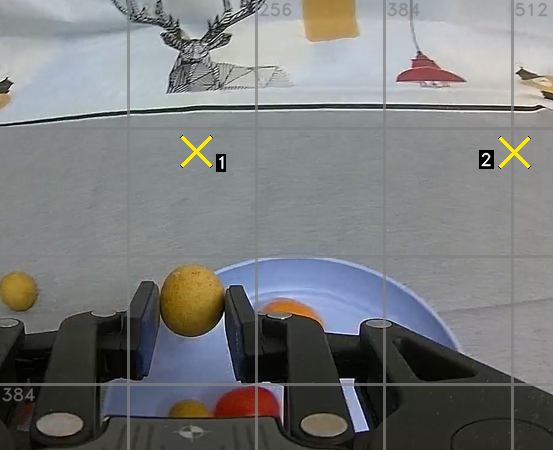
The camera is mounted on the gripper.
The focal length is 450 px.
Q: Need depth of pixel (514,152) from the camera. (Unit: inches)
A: Around 14.9 in.
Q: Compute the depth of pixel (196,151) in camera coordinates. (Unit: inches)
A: Around 14.6 in.
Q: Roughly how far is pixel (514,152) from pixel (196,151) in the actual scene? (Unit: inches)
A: Around 11.6 in.
